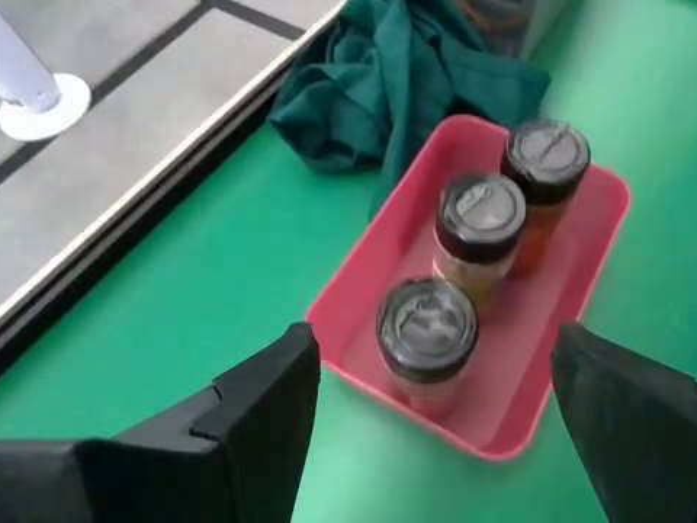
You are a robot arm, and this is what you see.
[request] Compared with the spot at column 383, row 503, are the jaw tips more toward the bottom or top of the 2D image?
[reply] top
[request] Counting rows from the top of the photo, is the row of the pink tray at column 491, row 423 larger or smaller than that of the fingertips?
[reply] larger
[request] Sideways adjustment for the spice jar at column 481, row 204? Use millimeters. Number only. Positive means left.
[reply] -33
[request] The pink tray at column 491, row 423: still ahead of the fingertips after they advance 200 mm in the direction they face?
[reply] no
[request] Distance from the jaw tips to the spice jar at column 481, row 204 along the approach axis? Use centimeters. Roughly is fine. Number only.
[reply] 13
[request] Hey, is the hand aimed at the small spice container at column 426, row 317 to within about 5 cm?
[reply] yes
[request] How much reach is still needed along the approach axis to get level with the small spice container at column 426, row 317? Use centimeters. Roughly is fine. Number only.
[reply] 9
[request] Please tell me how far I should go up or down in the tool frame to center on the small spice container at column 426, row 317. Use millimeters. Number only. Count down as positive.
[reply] 35
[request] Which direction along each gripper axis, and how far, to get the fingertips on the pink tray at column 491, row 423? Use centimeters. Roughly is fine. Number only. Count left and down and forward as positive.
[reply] [-5, 13, 14]
